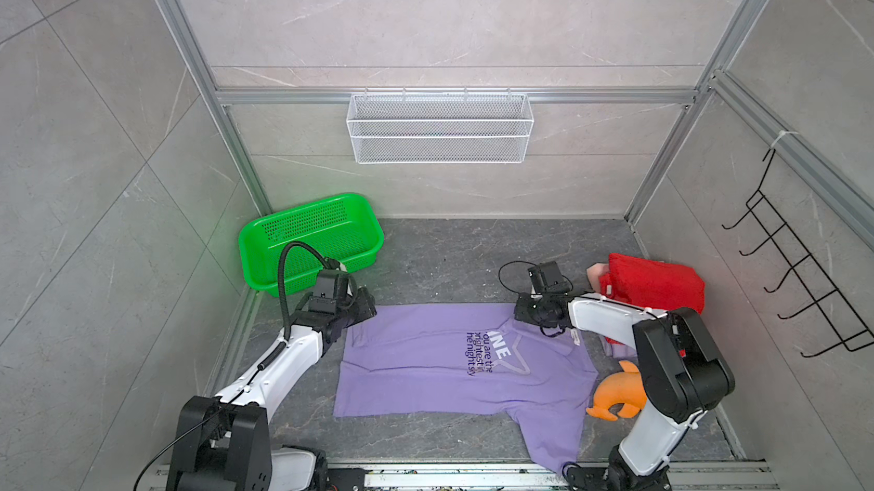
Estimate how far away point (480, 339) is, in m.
0.955
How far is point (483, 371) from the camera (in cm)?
90.3
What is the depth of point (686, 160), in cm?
102.5
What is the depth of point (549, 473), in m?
0.775
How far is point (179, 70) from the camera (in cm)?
84.1
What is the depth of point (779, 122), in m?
0.733
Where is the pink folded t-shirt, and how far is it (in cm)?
(594, 271), 107.3 cm
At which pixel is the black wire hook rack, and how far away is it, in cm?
(853, 334), 59.8 cm
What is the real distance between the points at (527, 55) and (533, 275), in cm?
50.7
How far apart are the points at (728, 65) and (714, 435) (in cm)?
82.8
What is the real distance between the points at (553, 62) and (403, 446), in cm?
92.9
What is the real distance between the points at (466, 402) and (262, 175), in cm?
86.3
